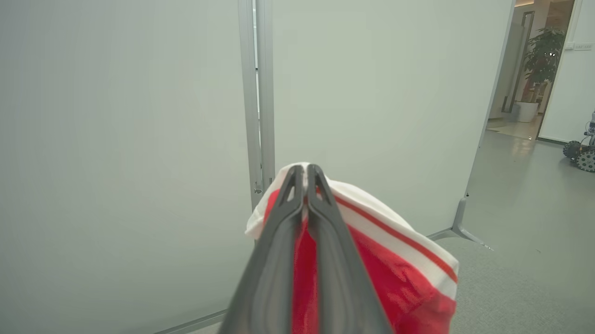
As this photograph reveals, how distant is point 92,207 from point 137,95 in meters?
0.271

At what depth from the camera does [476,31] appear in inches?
29.96

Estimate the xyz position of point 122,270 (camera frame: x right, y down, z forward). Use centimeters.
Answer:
(-43.6, 27.7, 55.4)

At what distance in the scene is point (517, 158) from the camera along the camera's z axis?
8.233 ft

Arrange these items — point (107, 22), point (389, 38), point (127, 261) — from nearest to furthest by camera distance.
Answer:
point (107, 22), point (127, 261), point (389, 38)

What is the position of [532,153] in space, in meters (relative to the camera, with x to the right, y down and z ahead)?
(2.879, -0.085, 2.667)

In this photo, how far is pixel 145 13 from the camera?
0.426m

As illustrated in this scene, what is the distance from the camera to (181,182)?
1.808 feet

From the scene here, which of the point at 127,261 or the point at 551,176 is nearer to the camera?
the point at 127,261

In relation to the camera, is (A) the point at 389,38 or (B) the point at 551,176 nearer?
(A) the point at 389,38

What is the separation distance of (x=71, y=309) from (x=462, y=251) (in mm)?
1016

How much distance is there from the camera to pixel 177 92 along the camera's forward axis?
1.609ft

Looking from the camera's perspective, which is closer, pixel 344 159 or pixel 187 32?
pixel 187 32

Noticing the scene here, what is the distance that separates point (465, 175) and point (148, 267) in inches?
48.97

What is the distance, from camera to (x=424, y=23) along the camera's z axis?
677 mm

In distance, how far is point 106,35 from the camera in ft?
1.352

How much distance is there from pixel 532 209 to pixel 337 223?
2.245 m

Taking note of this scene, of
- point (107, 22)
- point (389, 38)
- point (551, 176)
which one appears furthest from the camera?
point (551, 176)

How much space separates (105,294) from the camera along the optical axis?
0.553m

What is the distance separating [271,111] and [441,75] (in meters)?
0.612

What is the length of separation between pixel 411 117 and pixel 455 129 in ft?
0.850

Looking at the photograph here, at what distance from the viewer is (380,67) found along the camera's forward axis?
0.671 meters

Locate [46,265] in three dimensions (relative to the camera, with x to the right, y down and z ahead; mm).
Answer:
(-570, 240, 480)
